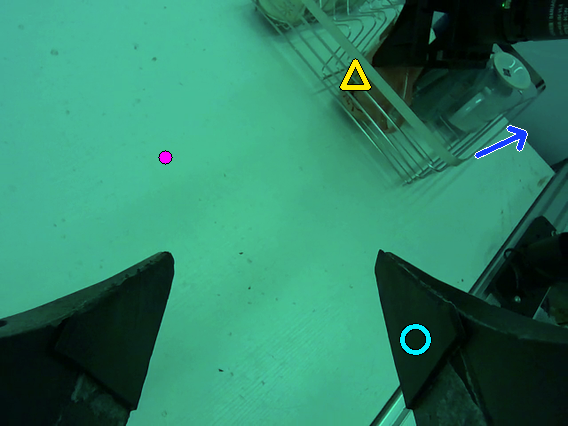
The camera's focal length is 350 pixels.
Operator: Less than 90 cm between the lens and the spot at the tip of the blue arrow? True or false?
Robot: true
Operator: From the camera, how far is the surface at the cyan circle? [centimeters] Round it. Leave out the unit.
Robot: 10
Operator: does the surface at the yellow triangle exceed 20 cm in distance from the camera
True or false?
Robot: true
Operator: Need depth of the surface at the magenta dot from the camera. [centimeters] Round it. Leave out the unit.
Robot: 39
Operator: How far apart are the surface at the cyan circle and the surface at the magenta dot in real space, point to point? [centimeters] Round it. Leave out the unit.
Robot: 35
